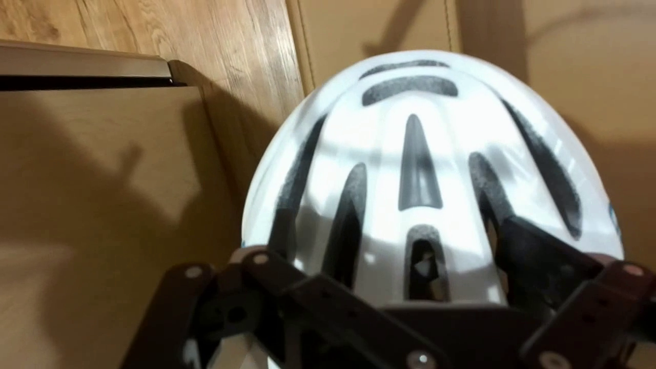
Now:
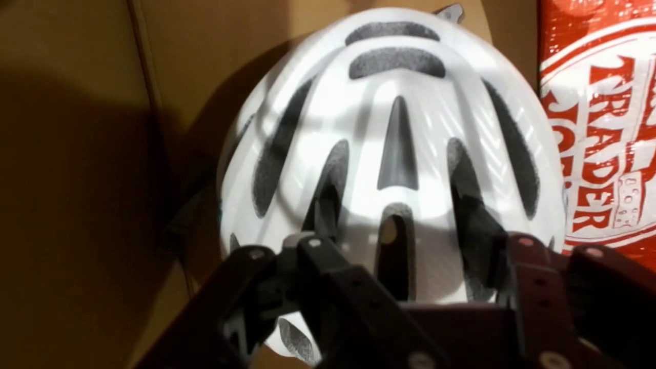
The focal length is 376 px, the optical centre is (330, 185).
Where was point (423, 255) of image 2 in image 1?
moved
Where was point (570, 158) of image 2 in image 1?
out of view
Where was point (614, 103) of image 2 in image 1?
out of view
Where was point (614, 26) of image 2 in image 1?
out of view
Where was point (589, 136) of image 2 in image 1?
out of view
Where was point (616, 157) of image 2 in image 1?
out of view
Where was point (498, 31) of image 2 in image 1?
out of view
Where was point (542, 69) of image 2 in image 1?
out of view
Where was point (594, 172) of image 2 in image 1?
out of view
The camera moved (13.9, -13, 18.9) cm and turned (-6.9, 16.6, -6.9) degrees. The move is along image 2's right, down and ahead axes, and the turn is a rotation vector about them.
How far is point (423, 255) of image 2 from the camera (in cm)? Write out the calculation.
In image 1: it moved, so can't triangulate
Estimated depth ≈ 15.3 cm
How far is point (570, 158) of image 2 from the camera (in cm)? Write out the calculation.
In image 1: out of view, so can't triangulate
Estimated depth ≈ 25.0 cm
